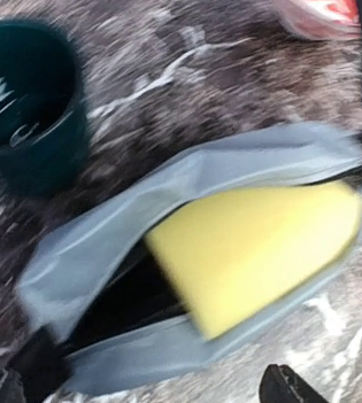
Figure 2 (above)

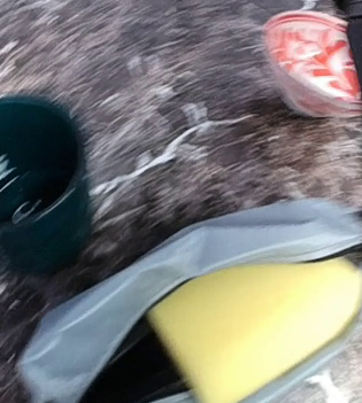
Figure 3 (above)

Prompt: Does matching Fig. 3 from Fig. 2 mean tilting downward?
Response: no

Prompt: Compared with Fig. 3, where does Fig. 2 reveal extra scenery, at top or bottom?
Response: bottom

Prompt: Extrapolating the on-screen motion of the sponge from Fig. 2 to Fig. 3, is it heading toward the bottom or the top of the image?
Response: the bottom

